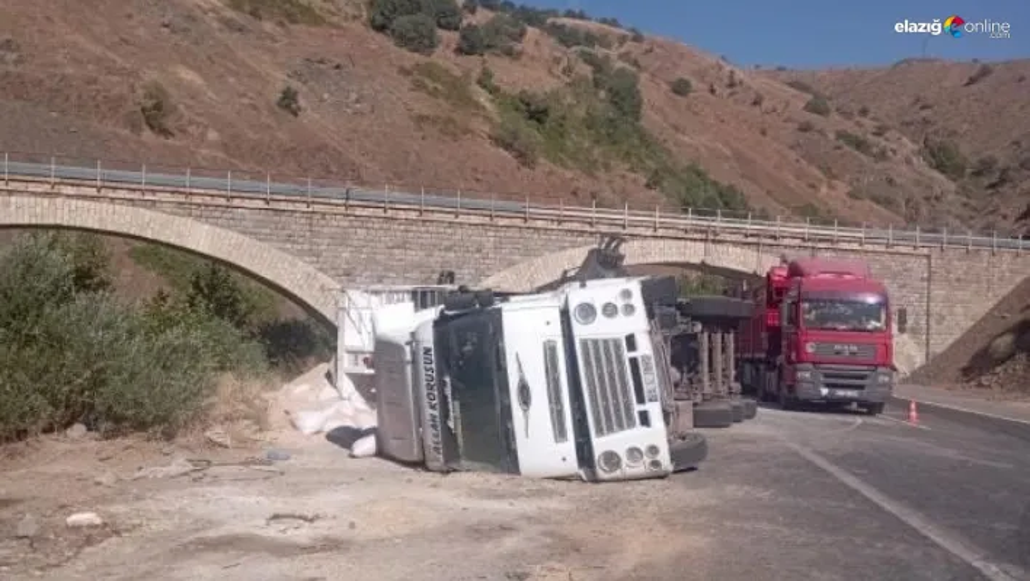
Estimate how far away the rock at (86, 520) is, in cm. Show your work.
Edge pixels: (65, 521), (102, 518)
Physical span: about 31.5 cm
Span in the image = sqrt((102 - 65)^2 + (521 - 518)^2) = 37 px
Focal length: about 1180 px
Distance = focal length * physical span / span in the image = 1180 * 31.5 / 37 = 1004.6 cm
